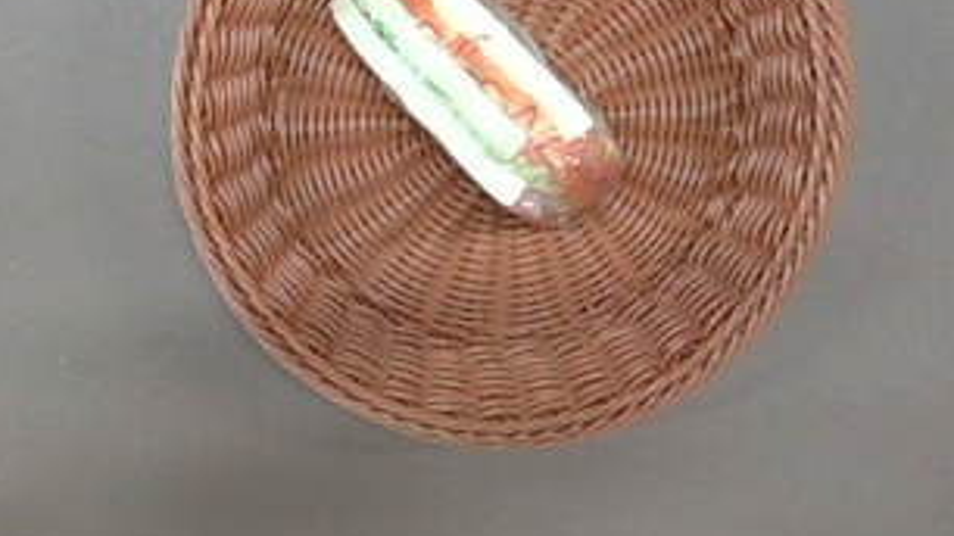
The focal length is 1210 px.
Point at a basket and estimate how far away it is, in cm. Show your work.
Pixel: (291, 253)
Opposite edges: (173, 101), (849, 101)
Apparent size = 849 - 173 = 676 px
Actual size: about 29.0 cm
Depth = focal length * actual size / apparent size = 1210 * 29.0 / 676 = 51.9 cm
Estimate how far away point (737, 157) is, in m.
0.56
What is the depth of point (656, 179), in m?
0.57
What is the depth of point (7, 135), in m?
0.58
